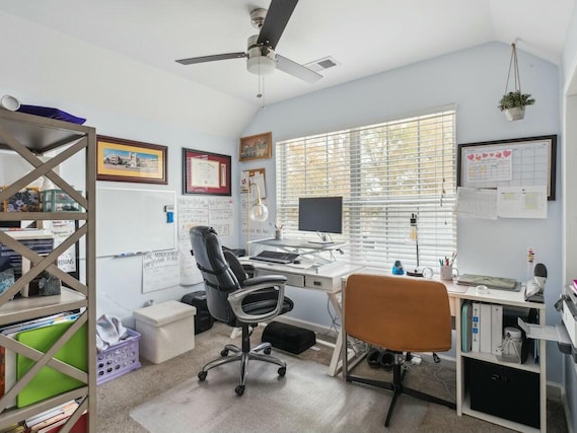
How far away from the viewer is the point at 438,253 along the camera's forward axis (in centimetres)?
266

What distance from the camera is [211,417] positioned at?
1.97 meters

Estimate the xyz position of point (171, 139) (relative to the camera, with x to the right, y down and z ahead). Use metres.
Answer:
(-1.18, -0.78, 3.33)

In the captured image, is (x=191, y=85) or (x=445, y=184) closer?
(x=445, y=184)

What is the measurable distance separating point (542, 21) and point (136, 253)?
11.1 ft

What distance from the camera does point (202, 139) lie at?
143 inches

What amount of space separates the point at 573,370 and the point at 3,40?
383cm

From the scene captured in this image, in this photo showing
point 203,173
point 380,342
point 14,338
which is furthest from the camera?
point 203,173

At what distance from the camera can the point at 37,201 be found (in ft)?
4.23

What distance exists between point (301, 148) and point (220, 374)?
2.28 m

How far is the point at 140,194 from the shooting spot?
306cm

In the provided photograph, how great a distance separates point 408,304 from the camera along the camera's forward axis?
71.7 inches

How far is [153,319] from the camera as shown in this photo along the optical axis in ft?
8.68

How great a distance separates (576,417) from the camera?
166cm

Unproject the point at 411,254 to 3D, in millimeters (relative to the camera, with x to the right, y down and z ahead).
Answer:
(1052, 322, 2805)

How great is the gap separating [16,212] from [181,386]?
1697mm

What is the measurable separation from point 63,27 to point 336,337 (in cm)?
324

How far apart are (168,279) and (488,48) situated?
11.0ft

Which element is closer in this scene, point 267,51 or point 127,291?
point 267,51

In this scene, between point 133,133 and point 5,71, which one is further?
point 133,133

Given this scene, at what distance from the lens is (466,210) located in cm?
243

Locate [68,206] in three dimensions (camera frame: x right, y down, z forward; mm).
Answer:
(-874, -40, 1304)

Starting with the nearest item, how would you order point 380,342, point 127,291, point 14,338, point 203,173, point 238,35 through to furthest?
point 14,338, point 380,342, point 238,35, point 127,291, point 203,173
